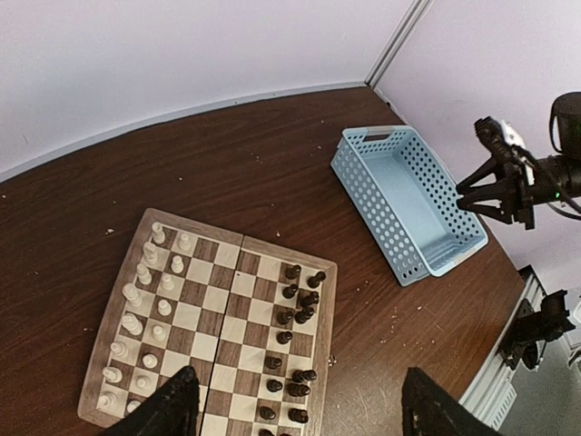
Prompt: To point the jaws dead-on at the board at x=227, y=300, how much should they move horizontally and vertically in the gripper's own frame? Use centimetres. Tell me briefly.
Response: Shift 9.2 centimetres left and 14.8 centimetres down.

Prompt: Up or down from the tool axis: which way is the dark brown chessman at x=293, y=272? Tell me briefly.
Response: Go down.

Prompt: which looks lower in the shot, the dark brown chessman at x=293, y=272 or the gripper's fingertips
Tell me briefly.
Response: In the shot, the gripper's fingertips appear lower than the dark brown chessman at x=293, y=272.

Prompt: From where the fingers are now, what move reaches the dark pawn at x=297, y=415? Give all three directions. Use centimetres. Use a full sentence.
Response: Relative to the gripper's fingertips, the dark pawn at x=297, y=415 is positioned 0.4 centimetres left, 23.3 centimetres down and 12.6 centimetres forward.

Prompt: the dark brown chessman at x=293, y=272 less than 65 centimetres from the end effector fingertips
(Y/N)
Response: Y.

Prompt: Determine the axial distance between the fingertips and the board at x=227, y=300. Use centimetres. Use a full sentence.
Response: The forward distance from the fingertips along the approach axis to the board at x=227, y=300 is 23.4 centimetres.

